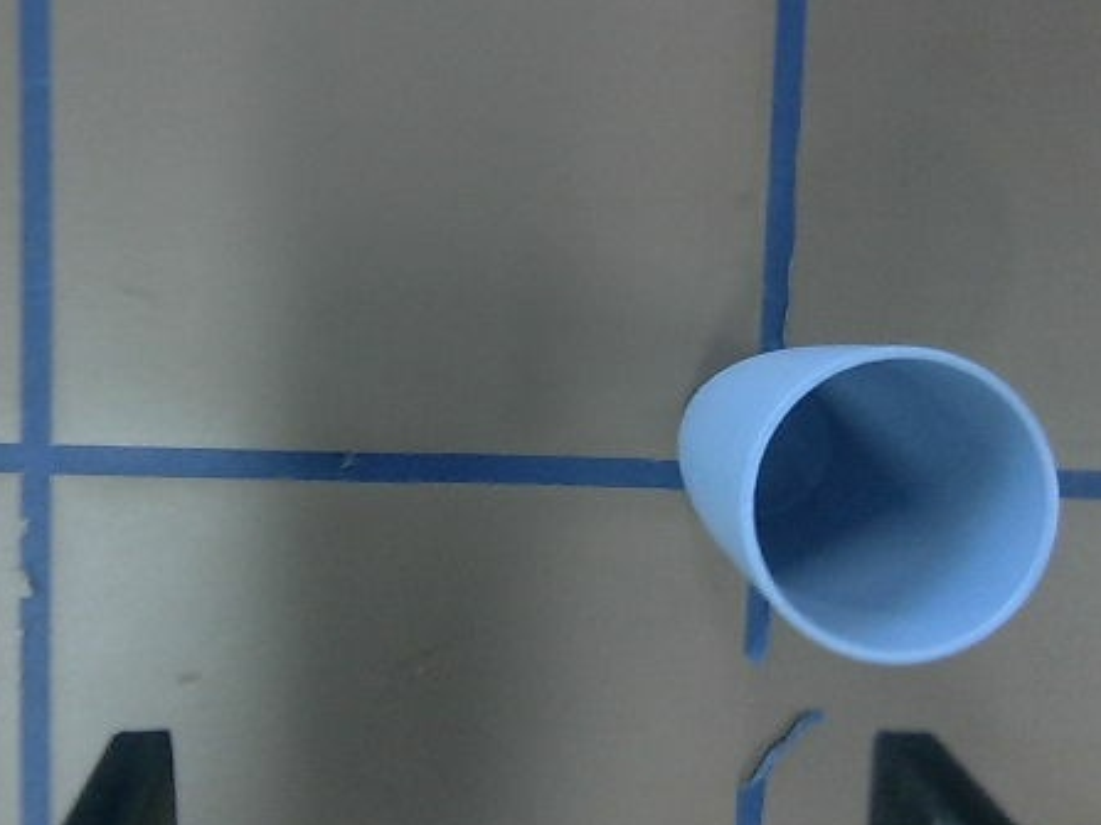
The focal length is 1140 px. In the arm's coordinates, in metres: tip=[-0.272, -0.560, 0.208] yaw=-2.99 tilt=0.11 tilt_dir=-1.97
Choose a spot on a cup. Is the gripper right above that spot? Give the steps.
Cup: pixel (875, 481)
Where the gripper would land: (431, 511)
Gap right in the image ≈ 0.139 m
Gap up in the image ≈ 0.009 m
Image right, in the arm's axes = (cos(yaw), sin(yaw)) = (cos(-2.99), sin(-2.99)) = (-0.989, -0.151)
Image up, in the arm's axes = (-sin(yaw), cos(yaw)) = (0.151, -0.989)
Move = gap right × image right + gap up × image up = 0.139 × (-0.989, -0.151) + 0.009 × (0.151, -0.989) = (-0.136, -0.030) m
New position = tip + move = (-0.272, -0.560) + (-0.136, -0.030) = (-0.408, -0.590) m
Length of the move = √((-0.136)² + (-0.030)²) = 0.139 m
Lined up (within 0.02 m)? 0.139 ≥ 0.02, so no
